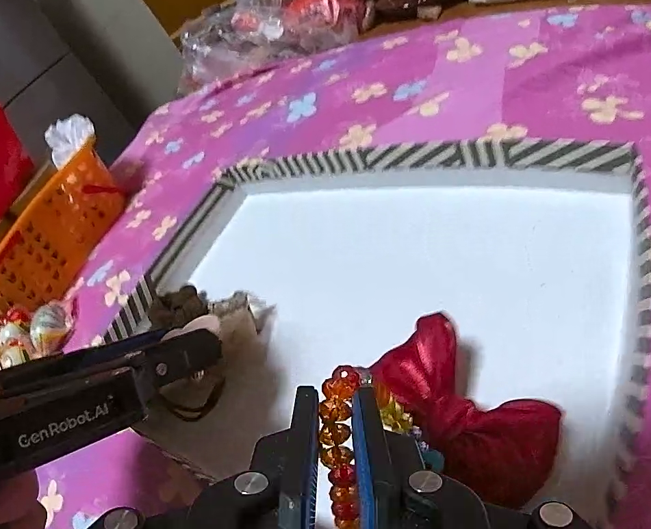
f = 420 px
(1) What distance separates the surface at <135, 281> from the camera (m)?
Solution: 0.385 m
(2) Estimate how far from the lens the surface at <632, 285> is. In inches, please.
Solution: 6.4 in
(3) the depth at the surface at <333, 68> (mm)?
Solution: 554 mm
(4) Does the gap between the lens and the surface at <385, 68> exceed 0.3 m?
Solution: yes
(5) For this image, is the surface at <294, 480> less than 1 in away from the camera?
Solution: no
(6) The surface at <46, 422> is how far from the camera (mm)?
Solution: 98 mm
